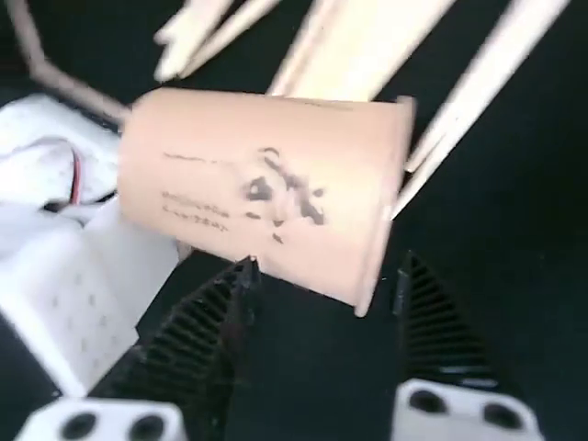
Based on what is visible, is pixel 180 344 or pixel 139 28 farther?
pixel 139 28

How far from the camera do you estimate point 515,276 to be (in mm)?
195

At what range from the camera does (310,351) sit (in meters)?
0.250

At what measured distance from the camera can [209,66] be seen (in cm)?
17.1

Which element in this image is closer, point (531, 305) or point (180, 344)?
point (180, 344)

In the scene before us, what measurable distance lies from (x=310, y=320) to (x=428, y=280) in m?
0.134

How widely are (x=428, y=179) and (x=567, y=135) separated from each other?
5.3 cm

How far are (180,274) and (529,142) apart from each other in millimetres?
180

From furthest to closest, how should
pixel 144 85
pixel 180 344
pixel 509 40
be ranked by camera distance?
pixel 144 85 → pixel 509 40 → pixel 180 344

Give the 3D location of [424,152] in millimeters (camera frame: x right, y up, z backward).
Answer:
(56, 26, -172)

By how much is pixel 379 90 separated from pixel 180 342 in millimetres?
119

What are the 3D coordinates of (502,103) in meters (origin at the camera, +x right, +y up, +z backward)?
(0.081, 0.042, -0.159)

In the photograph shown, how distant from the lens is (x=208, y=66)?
0.171 m

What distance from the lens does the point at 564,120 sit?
0.158 m

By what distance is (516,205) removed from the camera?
7.00 inches

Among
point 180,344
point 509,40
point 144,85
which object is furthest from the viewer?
point 144,85

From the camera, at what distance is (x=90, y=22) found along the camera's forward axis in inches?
7.22

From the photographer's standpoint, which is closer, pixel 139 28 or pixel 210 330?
pixel 210 330

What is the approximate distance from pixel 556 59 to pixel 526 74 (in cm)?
1.0

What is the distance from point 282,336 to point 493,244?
0.419 ft

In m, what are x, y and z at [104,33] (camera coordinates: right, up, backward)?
(-0.081, 0.080, -0.184)

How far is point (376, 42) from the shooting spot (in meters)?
0.155

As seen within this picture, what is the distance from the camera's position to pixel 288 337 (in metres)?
0.248
